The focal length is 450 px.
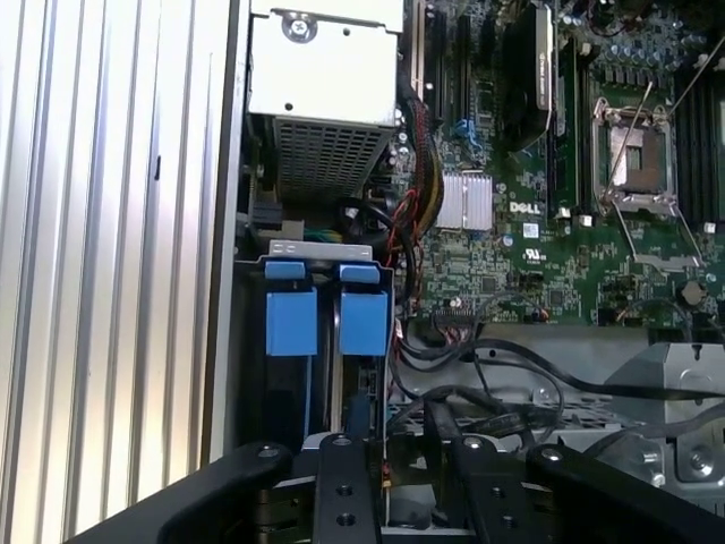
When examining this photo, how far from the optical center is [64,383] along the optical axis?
12.10 inches

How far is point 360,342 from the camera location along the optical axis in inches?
7.49

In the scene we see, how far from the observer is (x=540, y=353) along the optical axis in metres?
0.364

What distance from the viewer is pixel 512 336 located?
360 mm

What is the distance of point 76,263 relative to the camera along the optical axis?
315 millimetres

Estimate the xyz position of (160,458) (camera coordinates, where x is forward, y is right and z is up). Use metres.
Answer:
(0.314, -0.142, -0.127)

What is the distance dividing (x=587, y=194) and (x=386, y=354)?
26.0 cm

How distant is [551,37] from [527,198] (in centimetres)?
11.6

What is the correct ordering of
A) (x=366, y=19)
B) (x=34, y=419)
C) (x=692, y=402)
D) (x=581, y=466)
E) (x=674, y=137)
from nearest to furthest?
(x=581, y=466), (x=366, y=19), (x=692, y=402), (x=34, y=419), (x=674, y=137)

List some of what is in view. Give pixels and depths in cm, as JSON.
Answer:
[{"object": "disk", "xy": [363, 324], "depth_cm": 19.1}]

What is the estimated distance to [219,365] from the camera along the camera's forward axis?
0.555 feet

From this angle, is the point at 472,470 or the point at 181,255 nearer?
the point at 472,470

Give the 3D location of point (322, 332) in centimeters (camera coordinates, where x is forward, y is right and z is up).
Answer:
(20.0, -1.8, -2.4)

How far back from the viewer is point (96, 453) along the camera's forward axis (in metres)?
0.307

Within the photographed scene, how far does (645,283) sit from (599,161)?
11.0 centimetres

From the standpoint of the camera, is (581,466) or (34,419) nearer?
(581,466)

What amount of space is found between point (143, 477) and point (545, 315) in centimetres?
31.7

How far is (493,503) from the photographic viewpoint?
0.085m
